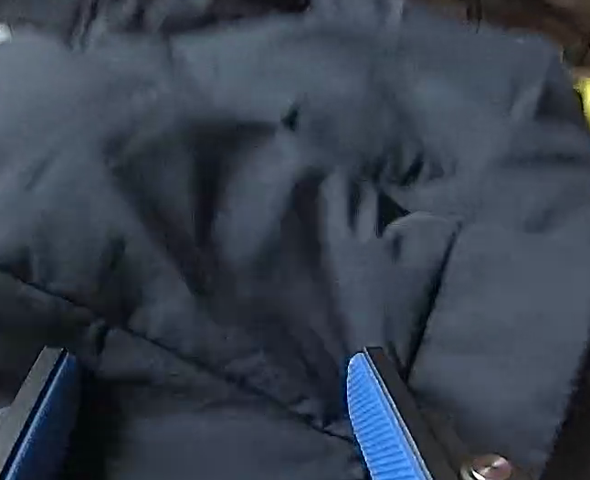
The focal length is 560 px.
Seen from the camera, the point at [372, 165] lies at a depth of 17.0 centimeters.
The offset in depth of the point at [405, 105] relative to the point at [400, 262] is 5.7 centimeters.
The camera depth at the point at [207, 252] is 13.0 centimeters.
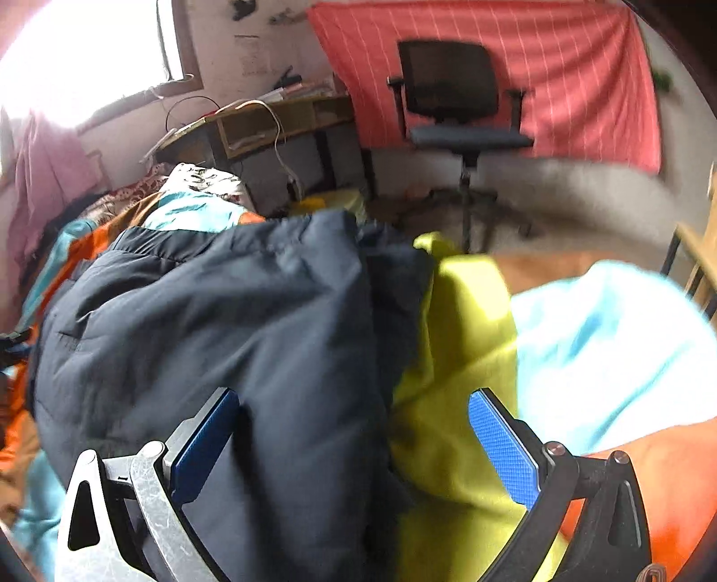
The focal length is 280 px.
Seen from the camera, the point at [386, 476] lies at a depth of 10.7 centimeters.
The offset in depth of the point at [462, 452] relative to the point at [265, 509] is 4.9 centimeters.
The camera depth at the point at [456, 402] is 15.6 centimeters.
